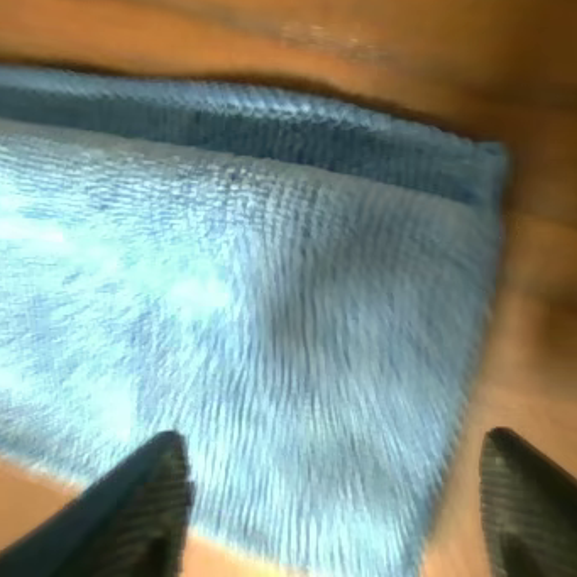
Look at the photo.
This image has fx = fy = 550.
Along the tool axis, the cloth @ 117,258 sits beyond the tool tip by 4.5 centimeters.
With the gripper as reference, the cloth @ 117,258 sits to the left.
